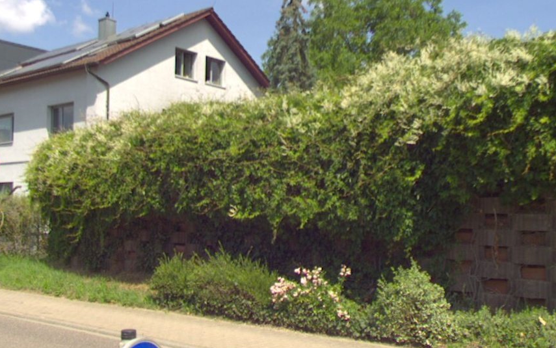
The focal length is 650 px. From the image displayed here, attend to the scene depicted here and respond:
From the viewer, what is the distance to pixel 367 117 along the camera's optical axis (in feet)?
27.6

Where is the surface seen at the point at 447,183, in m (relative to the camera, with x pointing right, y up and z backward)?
(2.10, -0.12, -8.33)

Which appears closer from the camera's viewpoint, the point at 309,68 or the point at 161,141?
the point at 161,141

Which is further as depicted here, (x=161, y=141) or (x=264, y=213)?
(x=161, y=141)

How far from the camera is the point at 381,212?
28.7 feet

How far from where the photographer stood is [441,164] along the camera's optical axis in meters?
8.30

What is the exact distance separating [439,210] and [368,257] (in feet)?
4.67

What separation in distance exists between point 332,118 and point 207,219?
3199 millimetres

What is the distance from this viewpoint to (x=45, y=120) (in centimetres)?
2660

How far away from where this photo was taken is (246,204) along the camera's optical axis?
9.97 m

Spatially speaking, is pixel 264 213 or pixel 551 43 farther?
pixel 264 213

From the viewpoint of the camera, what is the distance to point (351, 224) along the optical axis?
9.04 meters

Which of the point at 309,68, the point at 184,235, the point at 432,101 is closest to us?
the point at 432,101

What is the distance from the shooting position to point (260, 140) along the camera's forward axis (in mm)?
9829

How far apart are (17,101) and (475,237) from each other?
2424 centimetres

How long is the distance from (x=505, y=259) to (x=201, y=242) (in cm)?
527

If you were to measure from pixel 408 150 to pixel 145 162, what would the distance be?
4.82 metres

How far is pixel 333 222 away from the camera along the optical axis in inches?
366

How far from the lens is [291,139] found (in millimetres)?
9500

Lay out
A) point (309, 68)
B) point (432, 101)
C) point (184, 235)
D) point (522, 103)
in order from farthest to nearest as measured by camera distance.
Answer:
point (309, 68)
point (184, 235)
point (432, 101)
point (522, 103)

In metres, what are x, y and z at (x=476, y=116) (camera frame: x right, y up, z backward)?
(2.26, 0.63, -7.65)

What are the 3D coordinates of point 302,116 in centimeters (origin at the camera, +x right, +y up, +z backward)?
(35, 81, -947)

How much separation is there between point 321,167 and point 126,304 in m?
4.13
